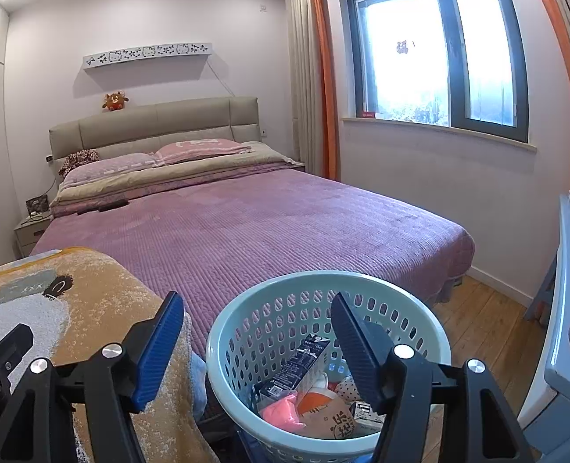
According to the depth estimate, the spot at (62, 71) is 1428 mm from the camera.
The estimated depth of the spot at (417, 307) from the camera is 309 mm.
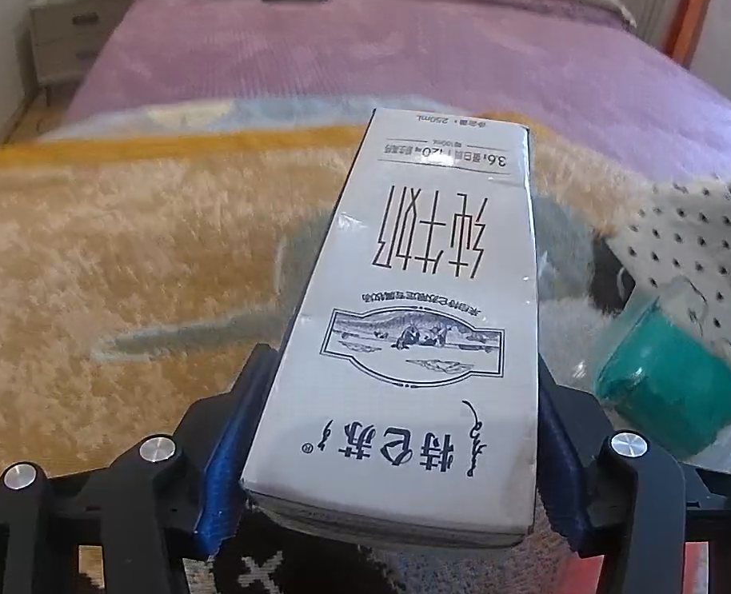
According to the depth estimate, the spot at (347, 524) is 86 mm from the camera.
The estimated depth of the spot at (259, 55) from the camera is 824 mm.
